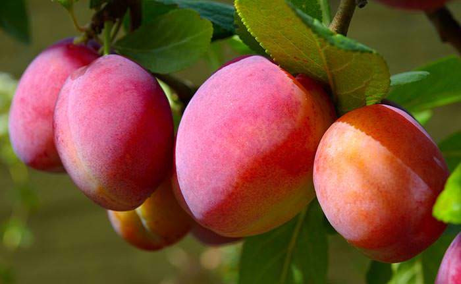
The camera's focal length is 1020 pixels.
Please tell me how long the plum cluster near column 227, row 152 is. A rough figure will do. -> 0.11 m
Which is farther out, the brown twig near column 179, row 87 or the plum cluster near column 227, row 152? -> The brown twig
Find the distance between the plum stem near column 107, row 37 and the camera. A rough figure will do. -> 0.31 m
